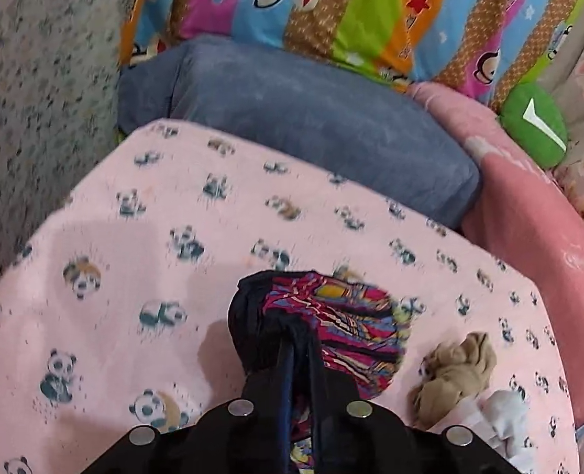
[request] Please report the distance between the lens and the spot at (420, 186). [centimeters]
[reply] 68.5 centimeters
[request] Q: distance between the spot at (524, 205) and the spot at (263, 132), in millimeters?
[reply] 605 millimeters
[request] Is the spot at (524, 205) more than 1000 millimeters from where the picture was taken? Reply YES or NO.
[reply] NO
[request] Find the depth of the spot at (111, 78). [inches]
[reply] 19.8 inches
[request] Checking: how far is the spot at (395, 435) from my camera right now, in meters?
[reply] 0.059 meters
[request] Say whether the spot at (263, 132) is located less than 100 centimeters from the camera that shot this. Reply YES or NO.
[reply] YES
